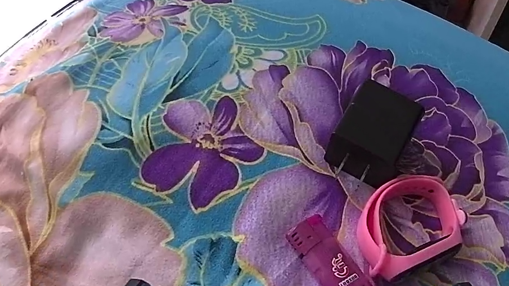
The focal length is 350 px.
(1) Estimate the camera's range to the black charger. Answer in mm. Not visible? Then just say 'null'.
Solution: 178 millimeters.
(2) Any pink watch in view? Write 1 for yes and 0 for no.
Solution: 1
